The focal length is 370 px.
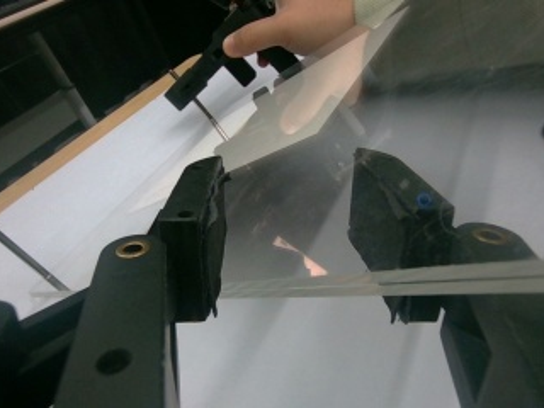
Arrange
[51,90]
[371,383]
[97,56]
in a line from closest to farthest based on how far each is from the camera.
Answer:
[371,383], [51,90], [97,56]

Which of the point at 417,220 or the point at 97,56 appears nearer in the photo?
the point at 417,220

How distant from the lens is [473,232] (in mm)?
80

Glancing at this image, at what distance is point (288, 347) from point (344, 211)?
101 mm

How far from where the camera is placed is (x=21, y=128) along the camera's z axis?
1598mm

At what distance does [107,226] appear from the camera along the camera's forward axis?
30.5cm

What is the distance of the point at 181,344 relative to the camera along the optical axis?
0.20 meters

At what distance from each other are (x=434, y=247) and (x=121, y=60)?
7.509 feet

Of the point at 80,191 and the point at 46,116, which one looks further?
the point at 46,116

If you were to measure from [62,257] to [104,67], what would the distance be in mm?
2005

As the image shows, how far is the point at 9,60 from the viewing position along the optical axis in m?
1.51

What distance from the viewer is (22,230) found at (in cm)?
33.4

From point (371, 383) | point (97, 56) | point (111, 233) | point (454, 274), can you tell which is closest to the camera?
point (454, 274)

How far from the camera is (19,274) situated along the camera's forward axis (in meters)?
0.29

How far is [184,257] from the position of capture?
8.4cm

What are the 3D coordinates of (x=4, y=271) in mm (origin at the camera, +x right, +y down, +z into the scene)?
(-218, 55, 295)

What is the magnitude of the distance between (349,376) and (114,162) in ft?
1.07

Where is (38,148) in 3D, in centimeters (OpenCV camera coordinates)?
(-108.4, -25.6, 167.9)

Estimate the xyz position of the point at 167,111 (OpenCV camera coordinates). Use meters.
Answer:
(-0.133, -0.118, 0.464)

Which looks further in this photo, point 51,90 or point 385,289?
point 51,90

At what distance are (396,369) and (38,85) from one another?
1.92 m

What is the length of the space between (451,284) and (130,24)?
91.42 inches

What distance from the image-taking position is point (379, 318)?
187 millimetres
